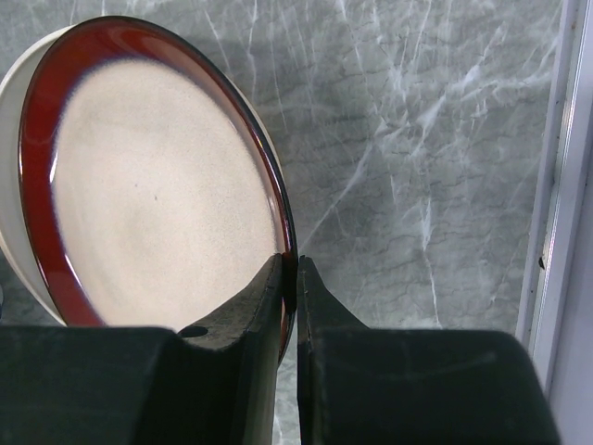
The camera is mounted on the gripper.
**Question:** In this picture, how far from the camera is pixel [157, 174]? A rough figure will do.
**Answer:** approximately 8 inches

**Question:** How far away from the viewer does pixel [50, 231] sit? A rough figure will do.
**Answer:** approximately 9 inches

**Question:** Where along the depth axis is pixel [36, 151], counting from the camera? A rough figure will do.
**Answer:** approximately 9 inches

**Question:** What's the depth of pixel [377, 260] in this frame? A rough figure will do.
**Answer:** approximately 9 inches

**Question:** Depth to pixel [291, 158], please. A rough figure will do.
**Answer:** approximately 9 inches

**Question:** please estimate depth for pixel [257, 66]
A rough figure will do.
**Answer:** approximately 8 inches

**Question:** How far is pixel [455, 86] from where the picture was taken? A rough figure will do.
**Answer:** approximately 8 inches

